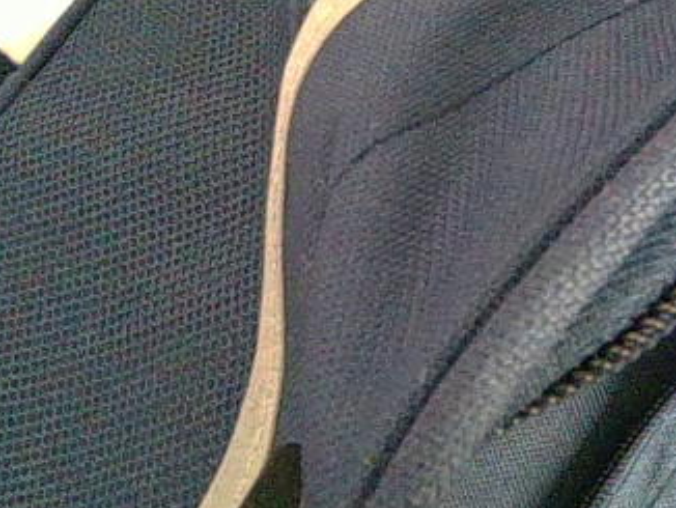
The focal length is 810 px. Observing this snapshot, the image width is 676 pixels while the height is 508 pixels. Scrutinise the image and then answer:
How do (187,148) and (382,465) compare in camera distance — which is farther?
(187,148)

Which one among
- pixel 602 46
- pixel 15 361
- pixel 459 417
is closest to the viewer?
pixel 459 417

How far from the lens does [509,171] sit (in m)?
0.088

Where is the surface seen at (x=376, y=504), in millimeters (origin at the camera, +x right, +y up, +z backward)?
(3, -22, -72)

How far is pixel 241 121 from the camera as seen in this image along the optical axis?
0.152 meters

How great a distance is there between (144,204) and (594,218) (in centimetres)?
9.6

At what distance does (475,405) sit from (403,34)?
5.9 centimetres

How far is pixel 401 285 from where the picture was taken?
0.293ft

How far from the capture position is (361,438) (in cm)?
7.9

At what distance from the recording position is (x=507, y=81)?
9.9 centimetres

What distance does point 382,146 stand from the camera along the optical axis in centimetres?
10.5

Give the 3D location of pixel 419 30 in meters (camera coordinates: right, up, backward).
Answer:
(0.011, 0.031, -0.111)

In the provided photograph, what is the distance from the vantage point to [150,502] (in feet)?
0.506

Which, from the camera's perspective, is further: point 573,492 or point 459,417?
point 573,492

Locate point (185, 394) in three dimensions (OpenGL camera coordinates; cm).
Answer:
(-2.8, -2.6, -15.3)

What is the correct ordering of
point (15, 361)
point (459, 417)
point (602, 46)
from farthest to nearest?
point (15, 361), point (602, 46), point (459, 417)

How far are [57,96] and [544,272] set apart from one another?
112mm

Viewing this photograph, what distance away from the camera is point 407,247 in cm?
9.2

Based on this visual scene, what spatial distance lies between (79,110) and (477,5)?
3.21 inches

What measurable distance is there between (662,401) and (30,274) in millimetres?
123

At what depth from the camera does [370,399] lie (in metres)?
0.082

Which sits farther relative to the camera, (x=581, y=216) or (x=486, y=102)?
(x=486, y=102)

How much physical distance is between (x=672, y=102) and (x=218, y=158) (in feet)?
0.293
